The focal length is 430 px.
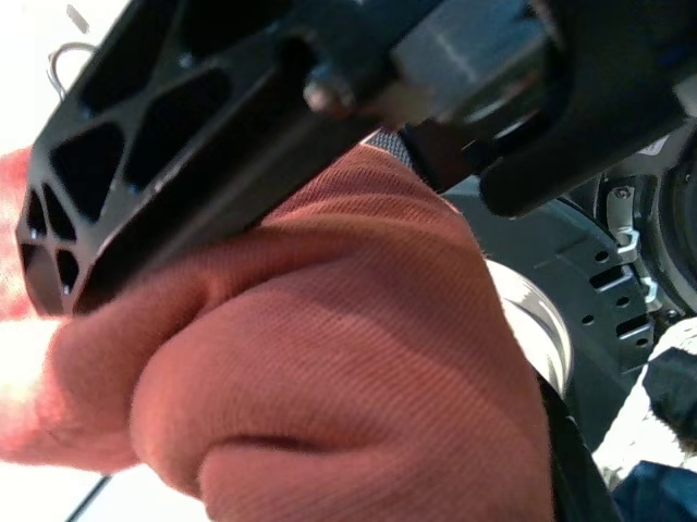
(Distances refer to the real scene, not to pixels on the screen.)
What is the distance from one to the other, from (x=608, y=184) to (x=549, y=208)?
72mm

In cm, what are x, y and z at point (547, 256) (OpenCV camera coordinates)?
(15.9, -0.7, 33.4)

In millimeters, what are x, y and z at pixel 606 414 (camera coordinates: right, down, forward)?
(251, 144, 407)

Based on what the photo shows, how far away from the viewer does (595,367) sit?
1.262ft

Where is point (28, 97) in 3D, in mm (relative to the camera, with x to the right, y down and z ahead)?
(-973, -519, 1300)

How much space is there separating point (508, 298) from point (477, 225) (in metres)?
0.064

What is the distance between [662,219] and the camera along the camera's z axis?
34.7 centimetres

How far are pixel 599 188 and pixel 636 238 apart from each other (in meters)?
0.053

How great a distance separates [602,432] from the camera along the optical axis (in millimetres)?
411

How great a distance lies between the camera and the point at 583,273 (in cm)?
34.3

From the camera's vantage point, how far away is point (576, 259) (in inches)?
13.29

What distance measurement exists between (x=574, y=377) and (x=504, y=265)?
0.143 metres

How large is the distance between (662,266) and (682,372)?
0.295 ft

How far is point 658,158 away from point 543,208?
9.7 centimetres

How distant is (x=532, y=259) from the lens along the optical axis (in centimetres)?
33.5

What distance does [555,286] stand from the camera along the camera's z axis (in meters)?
0.348

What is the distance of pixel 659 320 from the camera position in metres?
0.377

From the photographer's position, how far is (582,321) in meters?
0.370
